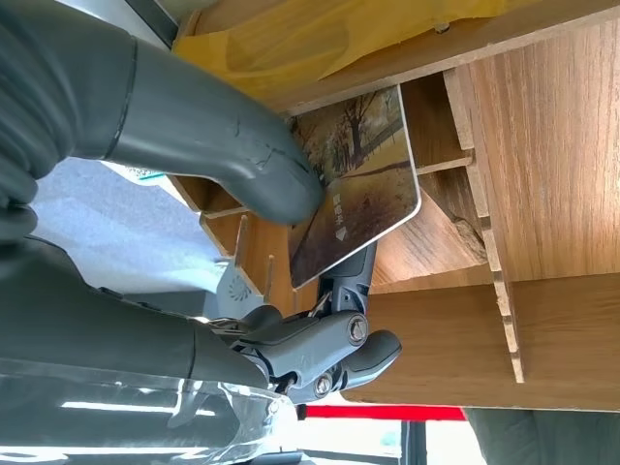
Depth reading at point column 452, row 56? Measure in mm.
93 millimetres
Depth reading at point column 584, row 108? Measure in mm.
137 millimetres
Depth reading at point column 455, row 347? Measure in mm.
200 millimetres
Depth reading at point column 376, row 34? Measure in mm.
107 millimetres
Depth reading at point column 592, row 362? Measure in mm.
167 millimetres
Depth reading at point column 540, row 143? Measure in mm.
149 millimetres
How far back from the lens is point column 474, row 357? Measure in mm.
193 millimetres
